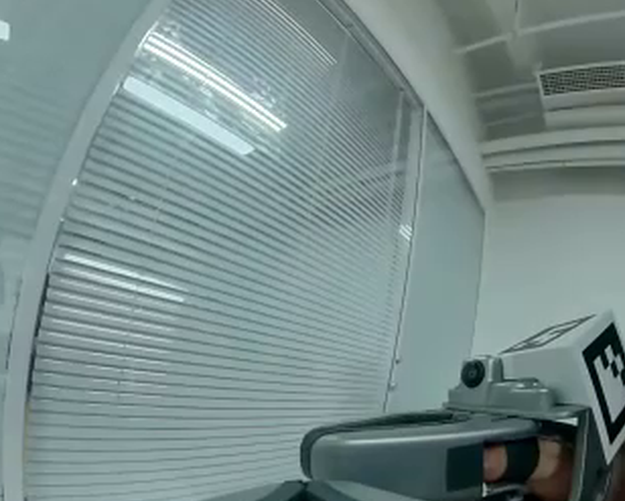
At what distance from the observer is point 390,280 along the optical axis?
1075mm

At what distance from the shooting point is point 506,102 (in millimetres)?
2098

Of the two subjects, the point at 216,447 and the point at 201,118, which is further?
the point at 201,118

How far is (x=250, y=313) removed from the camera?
650mm

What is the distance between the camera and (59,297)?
1.291ft

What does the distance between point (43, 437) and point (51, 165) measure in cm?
43.5

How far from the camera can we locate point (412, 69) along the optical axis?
1358 millimetres

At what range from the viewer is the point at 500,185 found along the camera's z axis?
2.261 metres

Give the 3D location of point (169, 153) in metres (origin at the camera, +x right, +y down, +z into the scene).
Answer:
(-0.264, -0.194, 0.560)

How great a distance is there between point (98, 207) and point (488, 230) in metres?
2.324

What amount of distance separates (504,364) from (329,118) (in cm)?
88.2

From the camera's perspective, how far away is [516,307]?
1.790 meters

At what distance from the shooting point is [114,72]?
0.477 meters

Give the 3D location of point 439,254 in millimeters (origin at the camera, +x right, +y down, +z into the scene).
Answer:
(589, 2, 1401)

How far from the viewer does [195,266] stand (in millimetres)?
573

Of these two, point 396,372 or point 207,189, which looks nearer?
point 207,189

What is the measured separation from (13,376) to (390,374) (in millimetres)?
1064

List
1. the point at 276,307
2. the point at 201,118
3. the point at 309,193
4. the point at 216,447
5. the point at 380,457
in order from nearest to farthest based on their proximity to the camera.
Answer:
the point at 380,457 → the point at 216,447 → the point at 201,118 → the point at 276,307 → the point at 309,193

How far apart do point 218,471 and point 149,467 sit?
0.536 ft

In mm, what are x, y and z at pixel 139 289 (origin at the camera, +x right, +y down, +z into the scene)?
(-301, 55, 488)

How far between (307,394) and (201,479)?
0.346 metres

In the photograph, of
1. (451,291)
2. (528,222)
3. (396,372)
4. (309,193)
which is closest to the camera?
(309,193)

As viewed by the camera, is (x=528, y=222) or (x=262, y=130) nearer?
(x=262, y=130)
